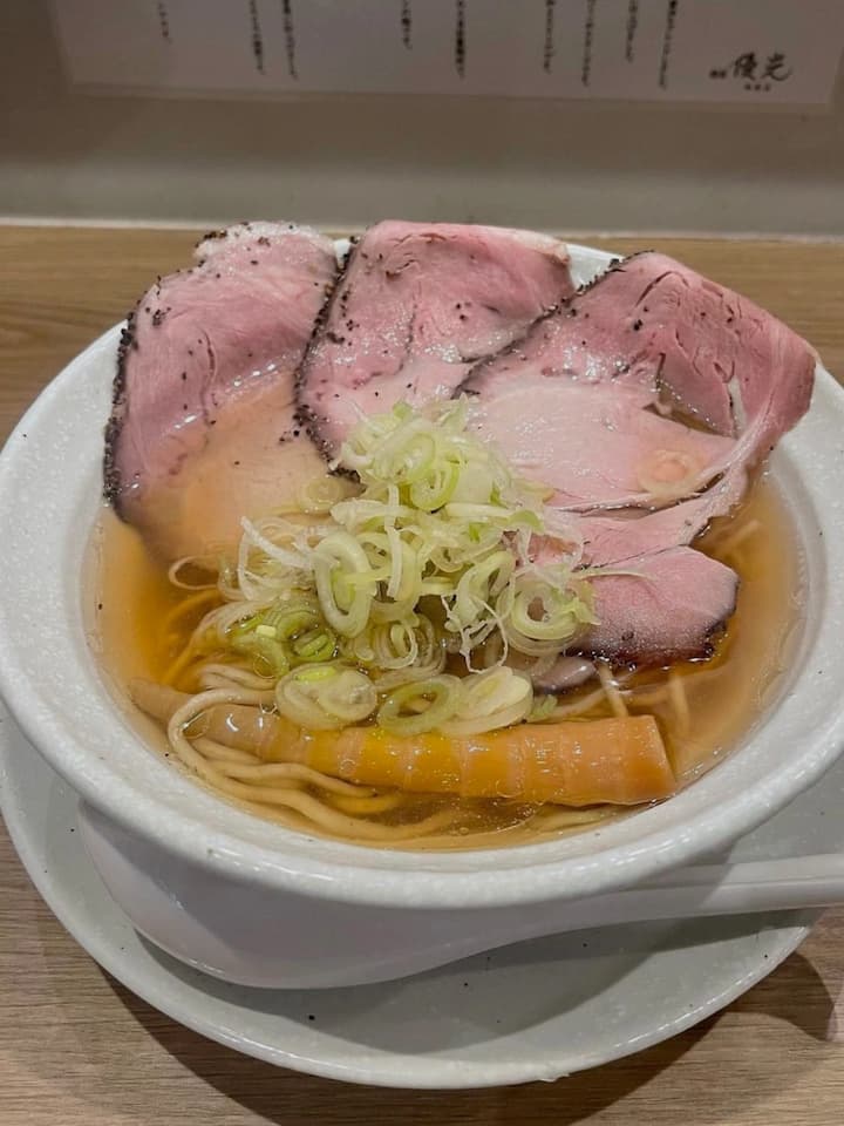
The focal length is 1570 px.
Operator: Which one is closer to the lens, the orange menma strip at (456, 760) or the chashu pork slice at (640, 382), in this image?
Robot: The orange menma strip
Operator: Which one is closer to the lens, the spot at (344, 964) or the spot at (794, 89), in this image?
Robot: The spot at (344, 964)
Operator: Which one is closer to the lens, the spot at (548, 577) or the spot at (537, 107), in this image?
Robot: The spot at (548, 577)
